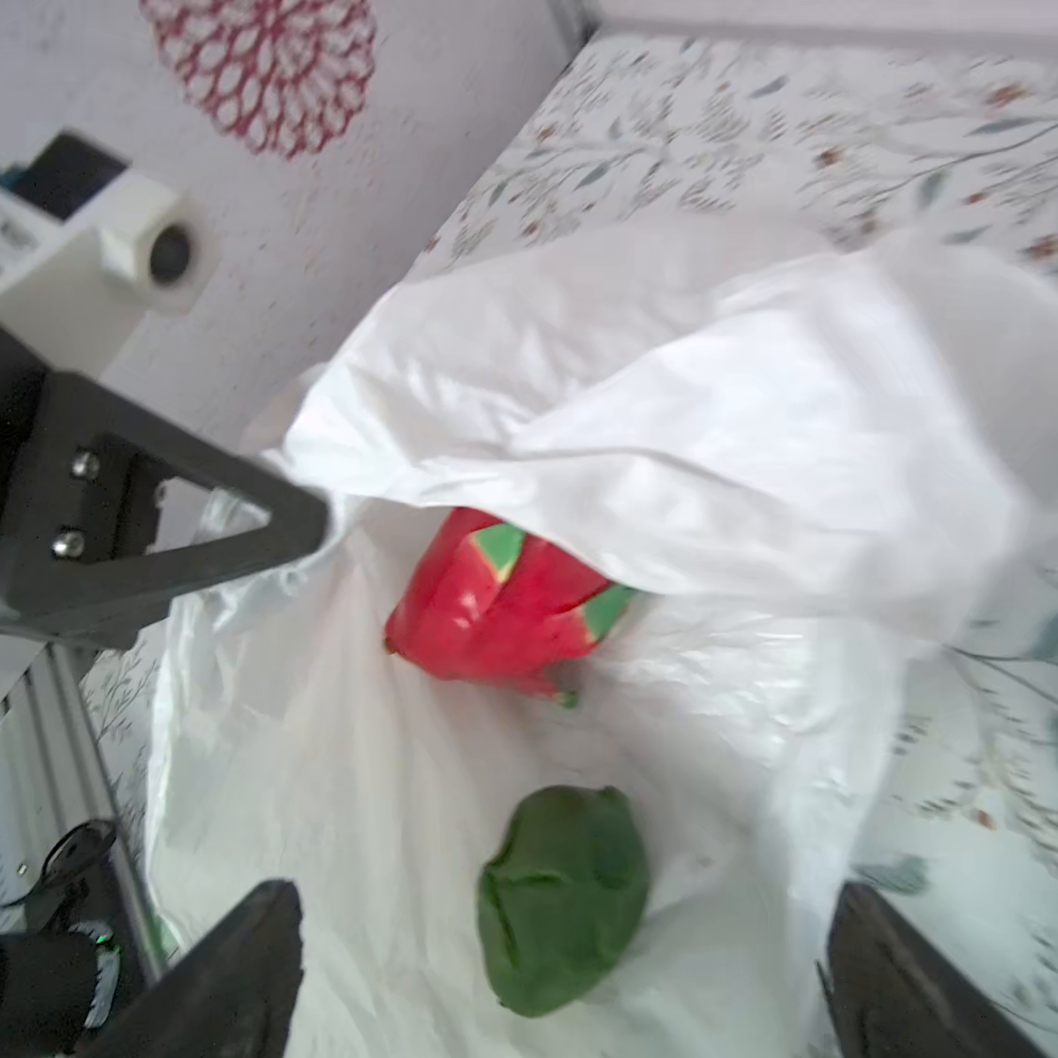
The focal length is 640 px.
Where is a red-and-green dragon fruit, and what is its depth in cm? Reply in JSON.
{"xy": [507, 608], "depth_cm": 27.5}
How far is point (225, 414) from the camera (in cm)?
59.6
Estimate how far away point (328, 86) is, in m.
0.533
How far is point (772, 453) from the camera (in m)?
0.142
